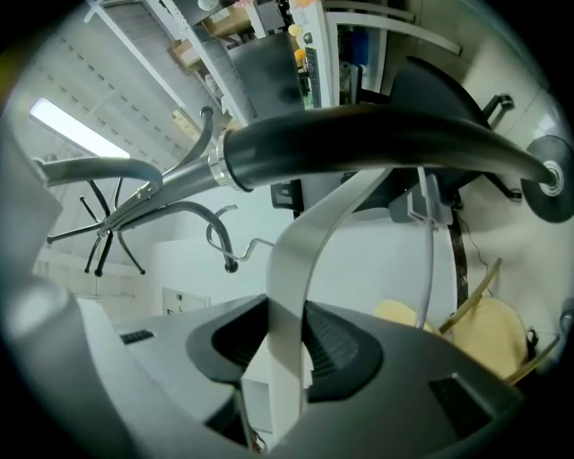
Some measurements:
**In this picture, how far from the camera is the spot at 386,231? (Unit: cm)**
61.7 cm.

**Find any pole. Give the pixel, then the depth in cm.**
359,144, 7.2 cm

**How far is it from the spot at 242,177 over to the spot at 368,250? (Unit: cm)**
70.0 cm.

